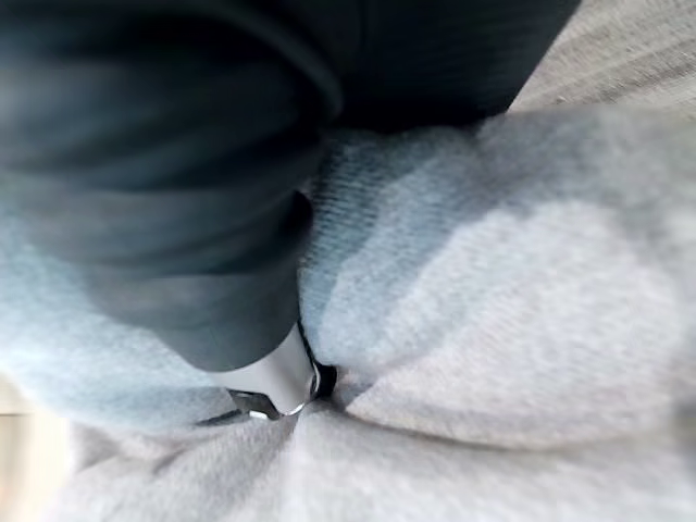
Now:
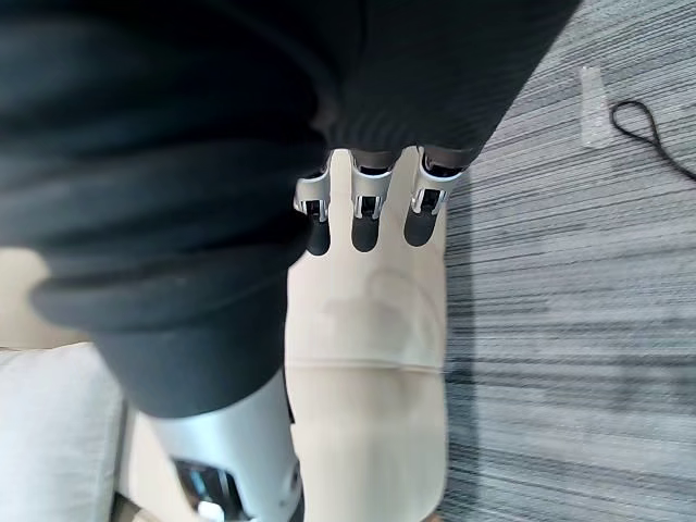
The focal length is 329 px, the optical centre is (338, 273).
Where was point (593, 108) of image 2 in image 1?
out of view
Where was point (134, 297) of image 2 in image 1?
on the gripper
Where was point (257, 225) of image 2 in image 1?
on the gripper
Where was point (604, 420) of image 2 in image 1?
out of view
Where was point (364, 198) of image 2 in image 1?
moved
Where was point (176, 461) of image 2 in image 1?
on the gripper
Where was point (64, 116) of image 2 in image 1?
on the gripper
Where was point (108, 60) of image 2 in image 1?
on the gripper
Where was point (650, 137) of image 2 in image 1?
out of view
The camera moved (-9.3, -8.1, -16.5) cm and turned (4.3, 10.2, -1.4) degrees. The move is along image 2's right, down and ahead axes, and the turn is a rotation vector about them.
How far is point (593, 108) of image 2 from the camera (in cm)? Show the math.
In image 1: out of view, so can't triangulate
Depth ≈ 53.8 cm
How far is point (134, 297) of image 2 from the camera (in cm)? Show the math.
In image 1: it moves with the camera, so can't triangulate
Depth ≈ 5.0 cm
